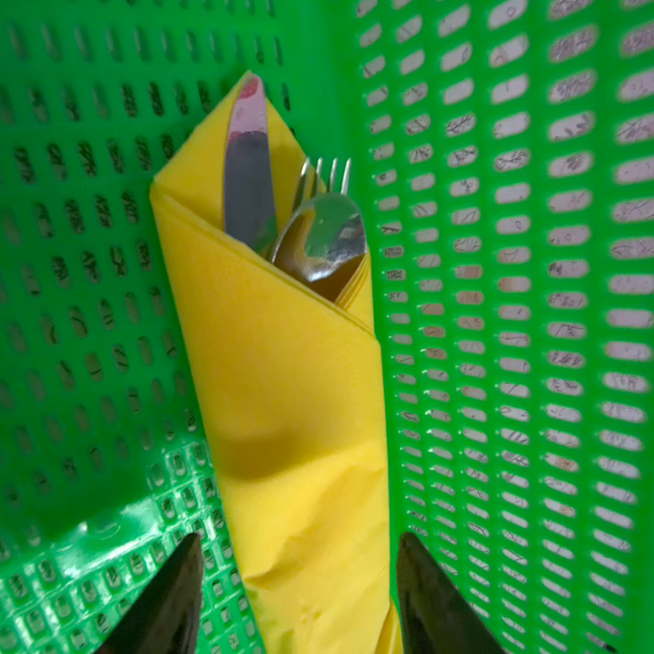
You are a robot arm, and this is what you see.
Query: How far must you still advance to be level with the paper napkin at (291, 397), in centimeters? A rough figure will do.
Result: about 3 centimetres
Query: How far must you still advance to be level with the knife at (247, 187), in centimeters? A rough figure will do.
Result: about 5 centimetres
Query: Work out how much the end effector should move sideways and vertically to point at the paper napkin at (291, 397). (Unit: centimeters) A rough figure will do.
Result: left by 0 centimetres; up by 3 centimetres
Query: In this wrist-cam shot, should you move up or down to point straight at the knife at (247, 187)?
Result: up
Query: I need to center on the knife at (247, 187). Shift left or right?
Result: left
